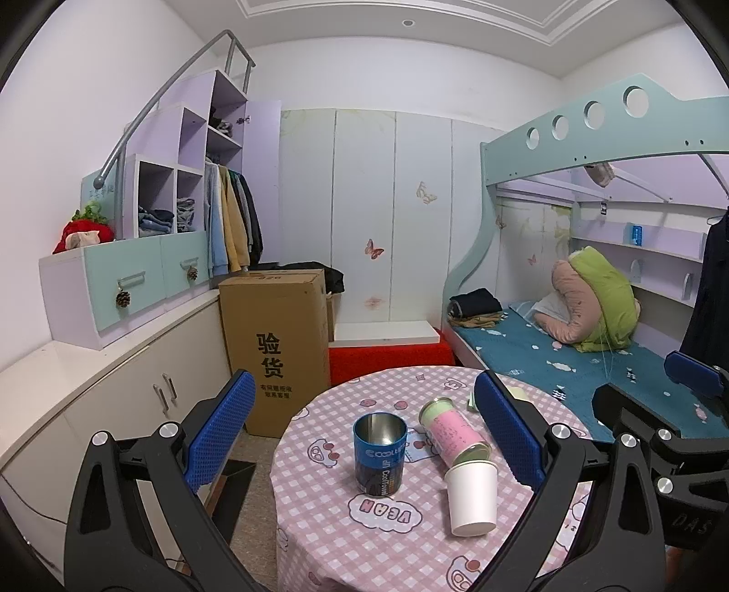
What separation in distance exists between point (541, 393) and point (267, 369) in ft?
3.594

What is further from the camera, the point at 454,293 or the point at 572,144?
the point at 454,293

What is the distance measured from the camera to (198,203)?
1.128 metres

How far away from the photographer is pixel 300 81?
1510 mm

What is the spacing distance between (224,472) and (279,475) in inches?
39.69

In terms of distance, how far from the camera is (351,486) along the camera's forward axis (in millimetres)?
329

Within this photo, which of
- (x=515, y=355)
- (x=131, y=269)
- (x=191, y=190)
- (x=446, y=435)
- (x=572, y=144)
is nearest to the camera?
(x=446, y=435)

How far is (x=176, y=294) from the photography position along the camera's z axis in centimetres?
93.5

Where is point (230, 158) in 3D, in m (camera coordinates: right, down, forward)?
(-0.877, -0.877, 1.526)

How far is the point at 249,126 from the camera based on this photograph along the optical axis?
148.8 cm

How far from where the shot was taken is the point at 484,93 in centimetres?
159.9

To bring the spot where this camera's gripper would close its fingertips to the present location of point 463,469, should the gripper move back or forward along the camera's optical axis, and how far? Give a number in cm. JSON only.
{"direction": "forward", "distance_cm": 15.0}

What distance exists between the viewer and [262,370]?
47.06 inches

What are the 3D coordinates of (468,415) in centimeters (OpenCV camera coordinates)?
(20.1, 23.8, 47.9)

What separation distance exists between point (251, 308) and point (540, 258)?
80.37 inches

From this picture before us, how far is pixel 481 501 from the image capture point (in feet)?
0.772

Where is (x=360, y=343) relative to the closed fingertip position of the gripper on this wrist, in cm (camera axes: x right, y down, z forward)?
(-2.5, 26.3, 149.9)

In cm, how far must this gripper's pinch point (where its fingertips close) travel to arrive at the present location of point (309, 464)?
34.3

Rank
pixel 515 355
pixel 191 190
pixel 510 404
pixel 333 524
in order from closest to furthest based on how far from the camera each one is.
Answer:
pixel 510 404 → pixel 333 524 → pixel 191 190 → pixel 515 355

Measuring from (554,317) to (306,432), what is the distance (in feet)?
5.404

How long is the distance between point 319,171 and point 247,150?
1.663 feet

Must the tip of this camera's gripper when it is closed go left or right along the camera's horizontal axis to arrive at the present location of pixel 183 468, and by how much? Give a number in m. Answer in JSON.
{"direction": "left", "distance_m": 0.052}

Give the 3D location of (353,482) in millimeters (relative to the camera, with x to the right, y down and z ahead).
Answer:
(-16, 273, 336)

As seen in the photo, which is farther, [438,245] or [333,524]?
[438,245]

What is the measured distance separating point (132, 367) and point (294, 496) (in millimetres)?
600

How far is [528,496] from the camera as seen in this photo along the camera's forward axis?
264 millimetres
